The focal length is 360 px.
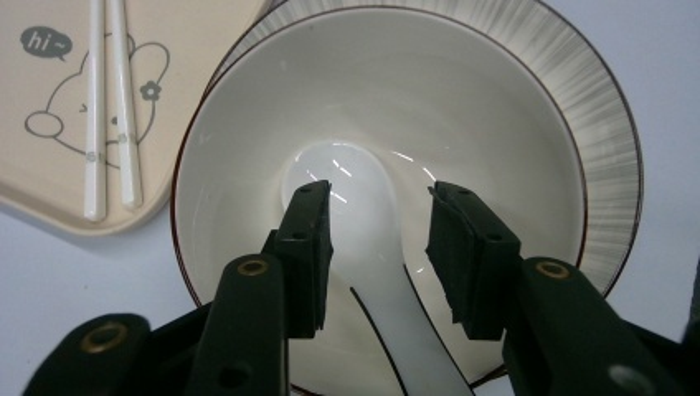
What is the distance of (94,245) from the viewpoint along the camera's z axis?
175mm

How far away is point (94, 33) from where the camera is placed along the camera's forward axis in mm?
196

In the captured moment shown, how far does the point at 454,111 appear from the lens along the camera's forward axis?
0.445 feet

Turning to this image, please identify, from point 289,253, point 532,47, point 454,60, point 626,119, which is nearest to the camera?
point 289,253

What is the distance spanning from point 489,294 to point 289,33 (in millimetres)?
94

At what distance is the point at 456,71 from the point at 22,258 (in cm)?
21.7

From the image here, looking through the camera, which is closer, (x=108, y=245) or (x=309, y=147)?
(x=309, y=147)

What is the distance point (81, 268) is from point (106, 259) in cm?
1.3

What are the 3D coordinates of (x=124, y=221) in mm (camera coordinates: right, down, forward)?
(-104, 11, 165)

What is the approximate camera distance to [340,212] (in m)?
0.162

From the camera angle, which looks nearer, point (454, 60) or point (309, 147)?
point (454, 60)

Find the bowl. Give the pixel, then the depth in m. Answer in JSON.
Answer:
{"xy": [496, 106], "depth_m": 0.121}

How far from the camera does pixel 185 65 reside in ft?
0.628

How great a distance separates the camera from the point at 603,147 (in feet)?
0.486

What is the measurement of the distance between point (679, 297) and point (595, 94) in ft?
0.328

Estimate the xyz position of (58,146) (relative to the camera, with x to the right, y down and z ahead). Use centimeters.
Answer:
(-15.1, -2.8, 18.5)

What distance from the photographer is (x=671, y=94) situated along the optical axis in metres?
0.182

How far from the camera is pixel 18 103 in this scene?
192mm
